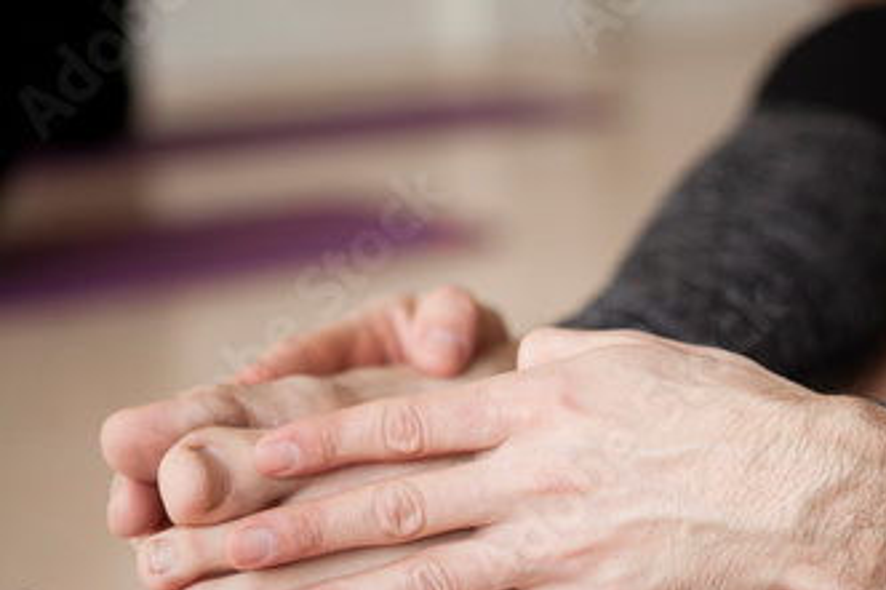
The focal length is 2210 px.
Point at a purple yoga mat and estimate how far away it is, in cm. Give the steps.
Position in the image: (337, 129)
Opposite edges: (28, 161), (604, 102)
Span in the image = √((604 − 28)² + (161 − 102)²) = 579 px
Physical span ≈ 80.0 cm
Depth = focal length × physical span / span in the image = 2210 × 80.0 / 579 = 305.4 cm
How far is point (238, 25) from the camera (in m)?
3.590
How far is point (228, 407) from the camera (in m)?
0.739
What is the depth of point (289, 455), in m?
0.710
